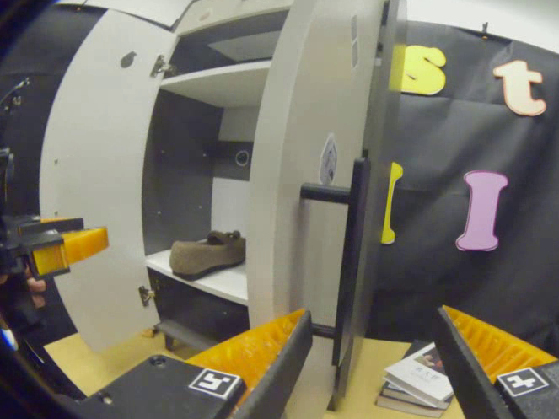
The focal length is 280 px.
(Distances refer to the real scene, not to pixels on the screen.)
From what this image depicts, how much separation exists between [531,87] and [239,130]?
35.90 inches

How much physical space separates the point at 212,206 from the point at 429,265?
689 millimetres

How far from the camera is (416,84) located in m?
0.660

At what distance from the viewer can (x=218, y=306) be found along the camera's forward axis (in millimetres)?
703

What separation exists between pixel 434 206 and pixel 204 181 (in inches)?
26.38

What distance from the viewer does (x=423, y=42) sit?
626 mm

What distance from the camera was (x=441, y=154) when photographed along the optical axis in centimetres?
65.5

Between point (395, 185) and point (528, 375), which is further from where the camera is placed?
point (395, 185)

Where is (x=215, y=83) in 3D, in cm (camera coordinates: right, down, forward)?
(-16.0, -29.9, 52.5)

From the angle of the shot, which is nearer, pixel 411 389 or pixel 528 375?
pixel 528 375

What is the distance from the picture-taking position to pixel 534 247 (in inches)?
21.29

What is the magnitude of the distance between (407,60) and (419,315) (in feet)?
3.108

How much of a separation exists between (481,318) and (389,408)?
51.5cm

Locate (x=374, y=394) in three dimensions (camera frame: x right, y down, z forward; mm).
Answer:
(172, 486, 460)

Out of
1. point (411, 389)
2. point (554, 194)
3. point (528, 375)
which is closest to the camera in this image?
point (528, 375)

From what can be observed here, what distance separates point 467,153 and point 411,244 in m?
0.353

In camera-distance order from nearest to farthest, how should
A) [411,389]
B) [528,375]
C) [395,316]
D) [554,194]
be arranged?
1. [528,375]
2. [411,389]
3. [554,194]
4. [395,316]

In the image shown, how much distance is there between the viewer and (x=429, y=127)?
66.1 centimetres

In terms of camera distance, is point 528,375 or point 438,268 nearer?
point 528,375

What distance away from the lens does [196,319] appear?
2.067ft

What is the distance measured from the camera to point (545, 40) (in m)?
0.403

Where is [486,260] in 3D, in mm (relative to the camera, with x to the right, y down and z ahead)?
(604, 179, 624)

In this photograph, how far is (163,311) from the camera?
616 mm
